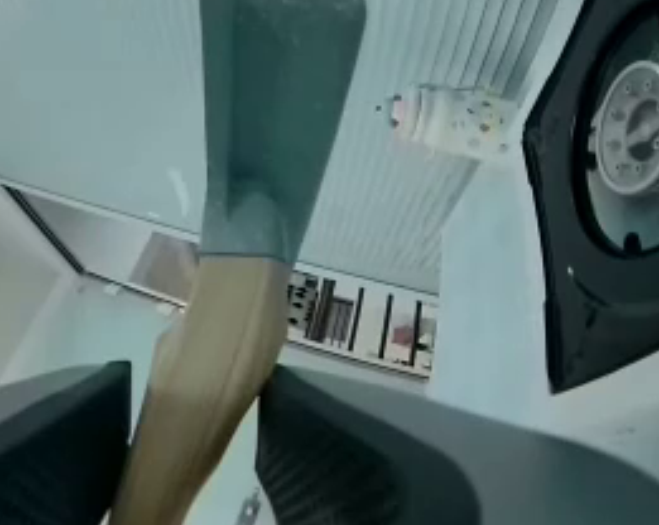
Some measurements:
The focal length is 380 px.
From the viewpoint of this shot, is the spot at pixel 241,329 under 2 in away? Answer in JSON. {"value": false}
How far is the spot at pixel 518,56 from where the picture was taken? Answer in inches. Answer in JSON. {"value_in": 20.2}
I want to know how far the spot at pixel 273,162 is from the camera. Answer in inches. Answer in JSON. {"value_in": 3.6}
